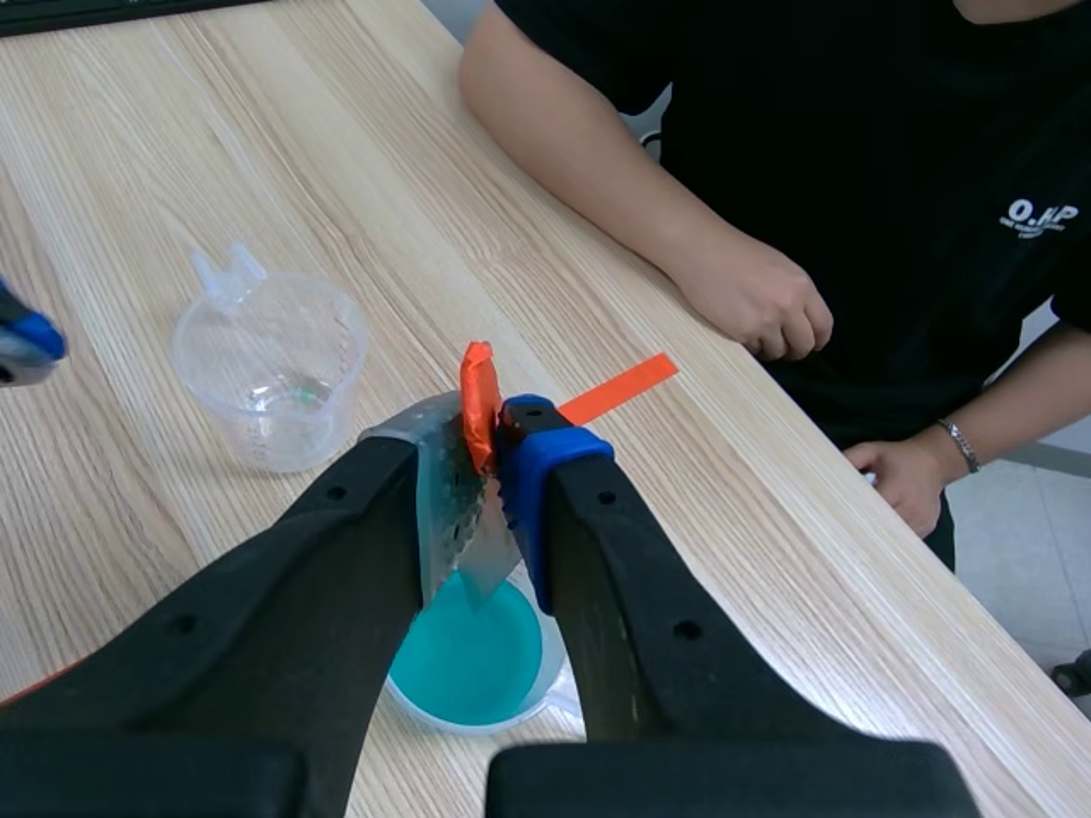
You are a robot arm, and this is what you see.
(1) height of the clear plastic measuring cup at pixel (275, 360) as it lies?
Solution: The clear plastic measuring cup at pixel (275, 360) rises 84 mm from the table.
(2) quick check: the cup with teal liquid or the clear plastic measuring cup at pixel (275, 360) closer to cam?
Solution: Comparing how far the cup with teal liquid and the clear plastic measuring cup at pixel (275, 360) are from the camera, the nearer is the cup with teal liquid.
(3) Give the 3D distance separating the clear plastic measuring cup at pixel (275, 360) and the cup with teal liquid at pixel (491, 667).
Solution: Measured point to point, the clear plastic measuring cup at pixel (275, 360) and the cup with teal liquid at pixel (491, 667) are 236 mm apart.
